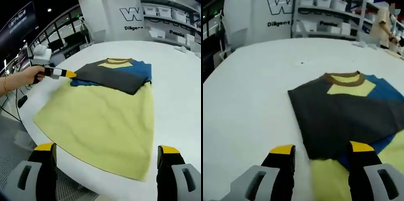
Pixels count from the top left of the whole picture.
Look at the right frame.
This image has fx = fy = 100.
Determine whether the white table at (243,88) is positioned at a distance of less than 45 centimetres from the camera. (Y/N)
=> Y
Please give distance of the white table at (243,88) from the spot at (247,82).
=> Best guess: 2.8 centimetres.
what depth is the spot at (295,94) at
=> I'd say 21.1 centimetres.
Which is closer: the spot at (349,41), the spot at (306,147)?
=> the spot at (306,147)
